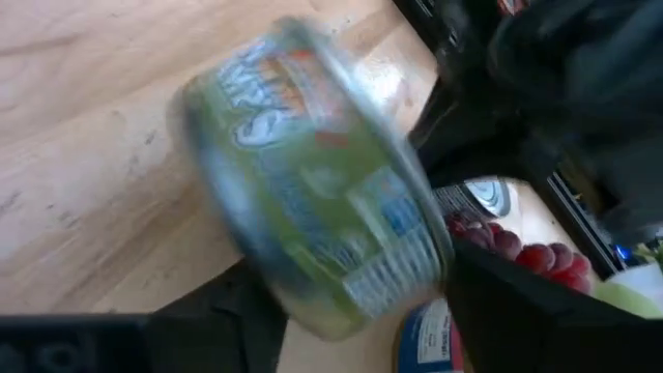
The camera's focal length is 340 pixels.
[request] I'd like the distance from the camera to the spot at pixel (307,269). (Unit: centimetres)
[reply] around 7.5 centimeters
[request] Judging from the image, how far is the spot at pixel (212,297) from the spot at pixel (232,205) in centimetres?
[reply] around 2.0 centimeters
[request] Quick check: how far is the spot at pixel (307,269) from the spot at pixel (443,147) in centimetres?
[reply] around 12.3 centimeters
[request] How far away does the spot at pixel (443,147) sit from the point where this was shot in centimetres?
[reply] around 17.3 centimeters
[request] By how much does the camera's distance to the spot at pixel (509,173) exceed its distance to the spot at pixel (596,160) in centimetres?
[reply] around 3.9 centimeters
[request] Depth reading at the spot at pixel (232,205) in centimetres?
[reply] around 7.4 centimeters
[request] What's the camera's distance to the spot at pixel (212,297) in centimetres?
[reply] around 6.3 centimeters
